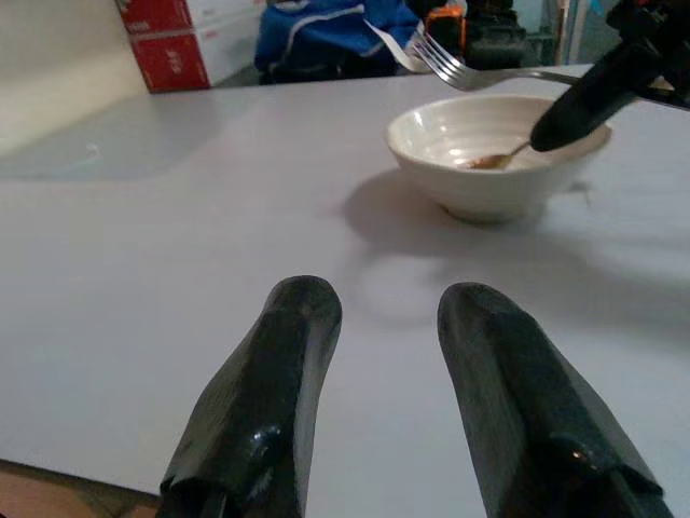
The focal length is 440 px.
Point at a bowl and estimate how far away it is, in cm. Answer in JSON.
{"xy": [485, 150], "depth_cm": 36.6}
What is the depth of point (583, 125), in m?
0.25
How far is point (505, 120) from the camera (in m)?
0.36
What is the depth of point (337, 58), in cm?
79.6
